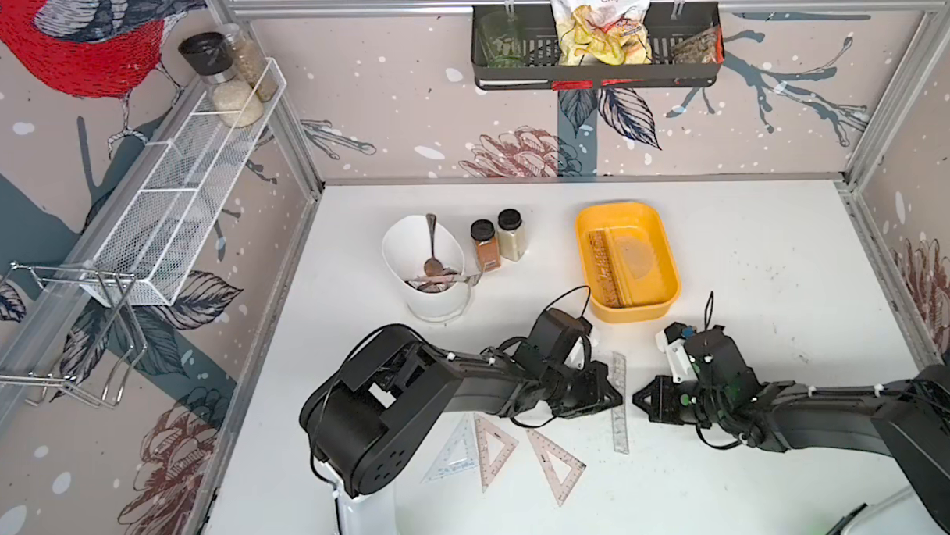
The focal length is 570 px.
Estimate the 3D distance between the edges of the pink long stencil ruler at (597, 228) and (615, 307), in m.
0.175
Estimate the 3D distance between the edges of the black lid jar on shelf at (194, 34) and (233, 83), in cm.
8.4
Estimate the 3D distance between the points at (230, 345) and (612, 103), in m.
0.842
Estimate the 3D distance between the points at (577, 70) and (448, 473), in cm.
64.3
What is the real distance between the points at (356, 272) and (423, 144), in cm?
31.2
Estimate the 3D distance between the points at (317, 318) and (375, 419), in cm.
58.0
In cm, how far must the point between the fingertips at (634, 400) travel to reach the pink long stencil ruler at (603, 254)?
29.4
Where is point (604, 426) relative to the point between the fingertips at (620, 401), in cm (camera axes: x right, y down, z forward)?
-2.6, 3.4, -1.3
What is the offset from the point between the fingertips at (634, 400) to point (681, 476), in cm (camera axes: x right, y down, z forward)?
6.2, 9.5, -6.2
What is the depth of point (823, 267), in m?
1.088
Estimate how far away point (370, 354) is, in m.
0.533
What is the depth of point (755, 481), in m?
0.836
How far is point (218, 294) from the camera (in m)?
0.953
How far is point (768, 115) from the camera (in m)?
1.182
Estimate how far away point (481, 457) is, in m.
0.859
